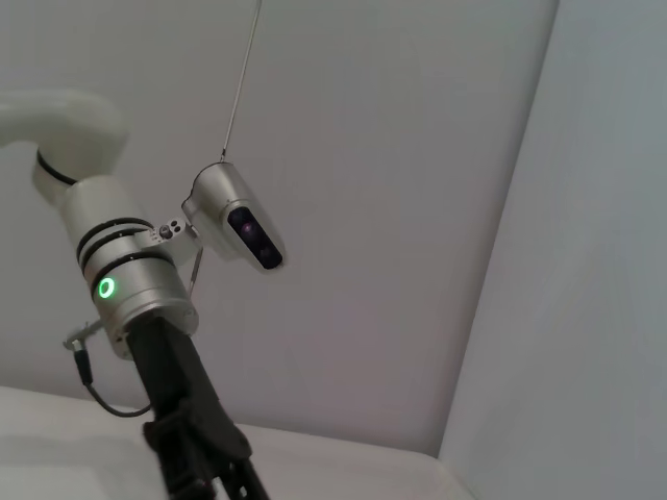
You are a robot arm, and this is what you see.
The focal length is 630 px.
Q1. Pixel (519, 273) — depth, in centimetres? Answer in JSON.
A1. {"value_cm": 80.3}

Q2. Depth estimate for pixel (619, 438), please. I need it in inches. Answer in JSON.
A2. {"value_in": 24.4}

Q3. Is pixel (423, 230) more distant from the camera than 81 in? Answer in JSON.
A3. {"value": false}

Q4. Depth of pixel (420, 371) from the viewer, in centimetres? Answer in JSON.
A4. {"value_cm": 86.5}

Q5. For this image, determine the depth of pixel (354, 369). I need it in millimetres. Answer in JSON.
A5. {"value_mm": 841}

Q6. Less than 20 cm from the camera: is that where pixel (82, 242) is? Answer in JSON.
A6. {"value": false}

